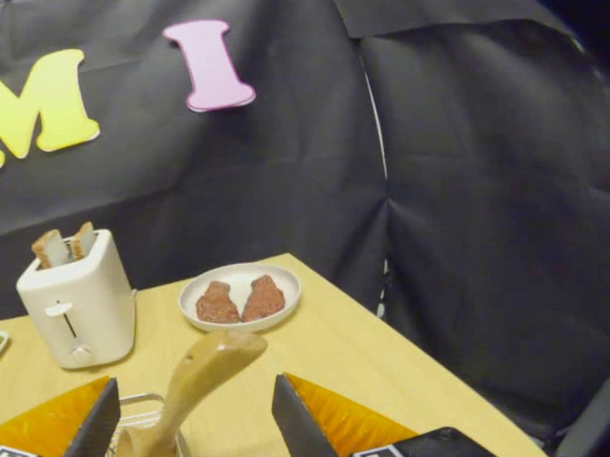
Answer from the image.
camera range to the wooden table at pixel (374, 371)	34.1 centimeters
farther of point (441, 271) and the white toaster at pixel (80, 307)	Point (441, 271)
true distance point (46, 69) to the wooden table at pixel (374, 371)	93.0 centimeters
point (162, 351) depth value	37.6 centimeters
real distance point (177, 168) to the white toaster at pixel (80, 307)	45.3 centimeters
